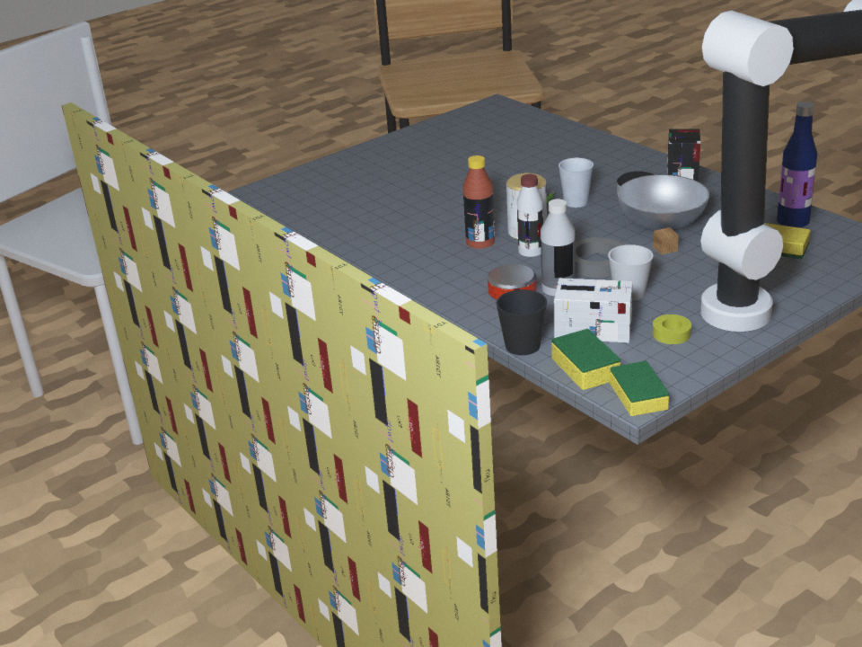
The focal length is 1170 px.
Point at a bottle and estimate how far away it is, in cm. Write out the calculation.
Pixel: (479, 205)
Edges: (476, 155), (480, 247)
Span in pixels = sqrt((480 - 476)^2 + (247 - 155)^2) = 92 px
Physical span ≈ 17.5 cm
Depth = focal length * physical span / span in pixels = 1170 * 17.5 / 92 = 222.6 cm
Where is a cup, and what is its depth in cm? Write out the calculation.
Pixel: (631, 267)
Edges: (610, 267), (648, 275)
Span in pixels = sqrt((648 - 610)^2 + (275 - 267)^2) = 39 px
Physical span ≈ 6.6 cm
Depth = focal length * physical span / span in pixels = 1170 * 6.6 / 39 = 198.0 cm
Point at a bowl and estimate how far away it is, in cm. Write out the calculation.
Pixel: (663, 200)
Edges: (620, 202), (707, 202)
Span in pixels = 707 - 620 = 87 px
Physical span ≈ 16.3 cm
Depth = focal length * physical span / span in pixels = 1170 * 16.3 / 87 = 219.2 cm
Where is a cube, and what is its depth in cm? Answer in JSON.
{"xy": [665, 241], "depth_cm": 210.8}
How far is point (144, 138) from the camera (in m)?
4.43
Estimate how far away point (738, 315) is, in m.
1.86
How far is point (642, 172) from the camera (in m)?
2.35
